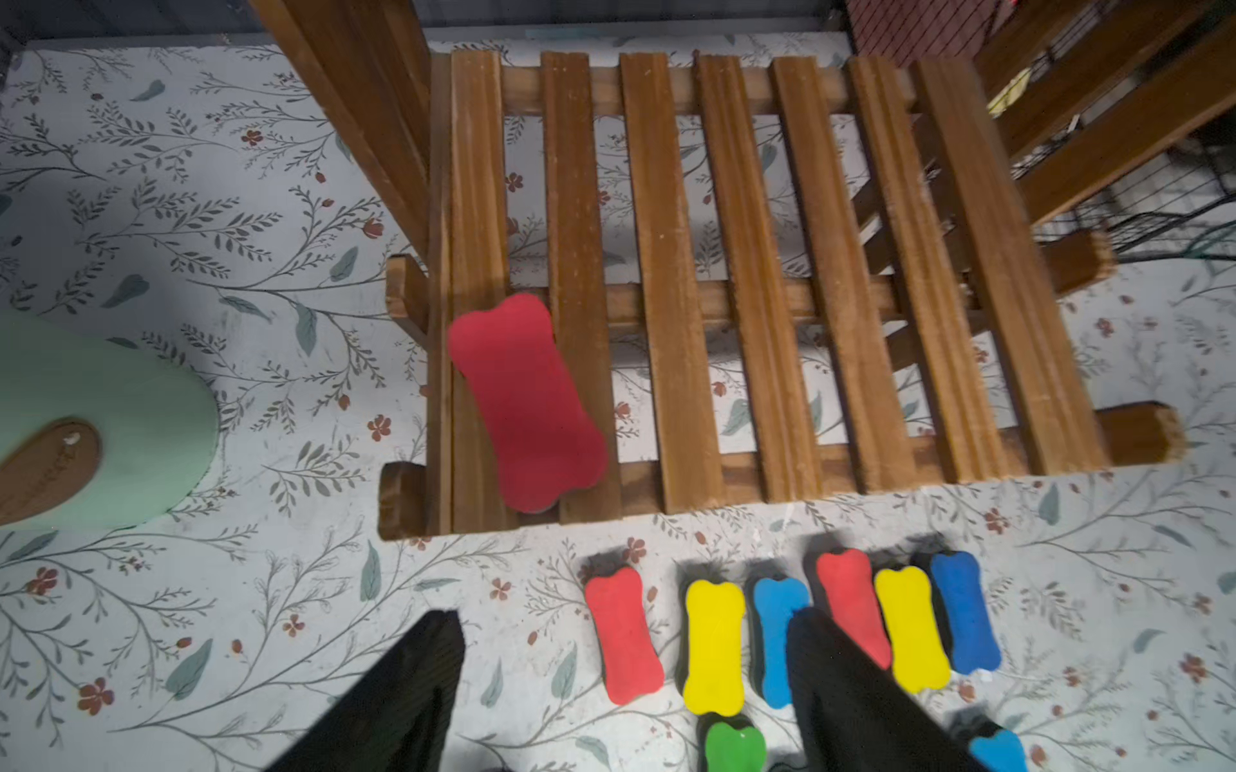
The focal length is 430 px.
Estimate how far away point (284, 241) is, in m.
0.334
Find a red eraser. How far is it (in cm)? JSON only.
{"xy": [547, 441], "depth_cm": 14.7}
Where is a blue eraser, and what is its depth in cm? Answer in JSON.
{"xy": [783, 596], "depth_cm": 28.5}
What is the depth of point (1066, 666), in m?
0.307
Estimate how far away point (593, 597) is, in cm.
27.3
